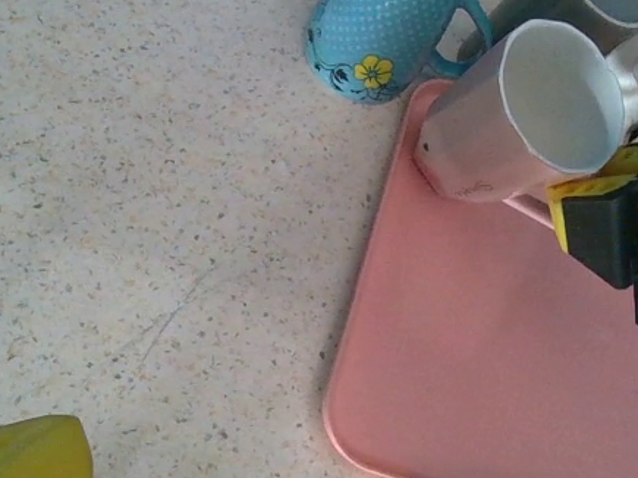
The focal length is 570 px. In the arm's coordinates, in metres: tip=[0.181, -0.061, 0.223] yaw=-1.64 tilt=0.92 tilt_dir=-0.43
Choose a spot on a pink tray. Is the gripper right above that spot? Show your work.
Pink tray: pixel (509, 374)
Going straight down, the gripper lands at: (185, 453)
Gap right in the image ≈ 0.193 m
Gap up in the image ≈ 0.049 m
Image right, in the arm's axes = (cos(yaw), sin(yaw)) = (cos(-1.64), sin(-1.64)) = (-0.069, -0.998)
Image up, in the arm's axes = (-sin(yaw), cos(yaw)) = (0.998, -0.069)
Move = gap right × image right + gap up × image up = 0.193 × (-0.069, -0.998) + 0.049 × (0.998, -0.069) = (0.036, -0.196) m
Goal = tip + move = (0.181, -0.061) + (0.036, -0.196) = (0.217, -0.257) m
Distance to move = √(0.036² + (-0.196)²) = 0.199 m
Lined up (within 0.02 m)? 0.199 ≥ 0.02, so no
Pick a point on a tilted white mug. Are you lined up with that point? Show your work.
Tilted white mug: pixel (517, 110)
Going straight down, the gripper lands at: (185, 453)
Gap right in the image ≈ 0.132 m
Gap up in the image ≈ 0.169 m
Image right, in the arm's axes = (cos(yaw), sin(yaw)) = (cos(-1.64), sin(-1.64)) = (-0.069, -0.998)
Image up, in the arm's axes = (-sin(yaw), cos(yaw)) = (0.998, -0.069)
Move = gap right × image right + gap up × image up = 0.132 × (-0.069, -0.998) + 0.169 × (0.998, -0.069) = (0.160, -0.143) m
Goal = tip + move = (0.181, -0.061) + (0.160, -0.143) = (0.341, -0.204) m
Distance to move = √(0.160² + (-0.143)²) = 0.215 m
Lined up (within 0.02 m)? 0.215 ≥ 0.02, so no
